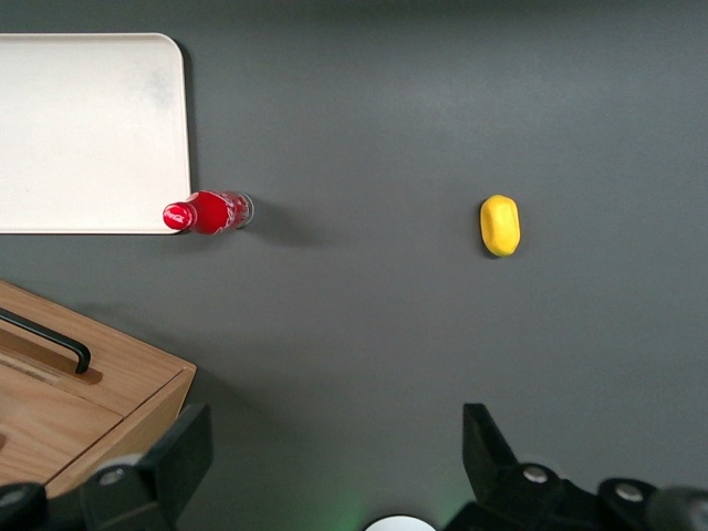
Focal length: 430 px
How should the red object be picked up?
Grip it gently around the middle of its body and lift it straight up.
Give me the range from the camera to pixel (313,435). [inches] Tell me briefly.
25.6 inches from the camera.
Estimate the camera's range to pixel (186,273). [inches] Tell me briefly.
24.4 inches or so.
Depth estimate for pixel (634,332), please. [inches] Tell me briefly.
Pixel (634,332) sits about 24.3 inches away.
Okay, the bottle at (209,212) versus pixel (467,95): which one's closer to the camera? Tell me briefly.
Pretty sure it's the bottle at (209,212).
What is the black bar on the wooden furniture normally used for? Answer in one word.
Pulling
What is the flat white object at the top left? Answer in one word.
Tray
